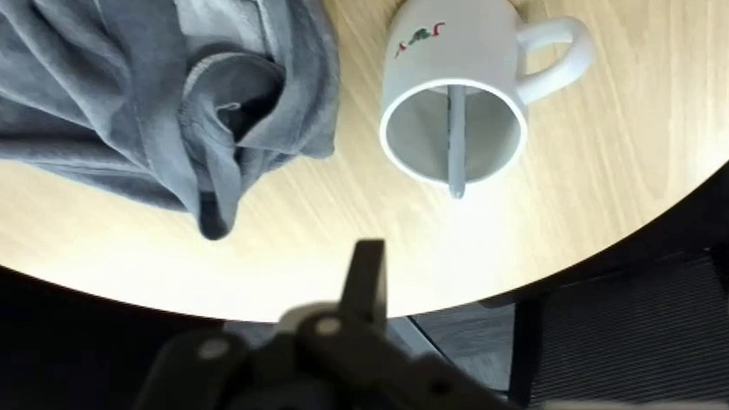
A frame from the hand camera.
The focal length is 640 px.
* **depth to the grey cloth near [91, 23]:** 411 mm
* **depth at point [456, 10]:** 391 mm
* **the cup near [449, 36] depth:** 378 mm
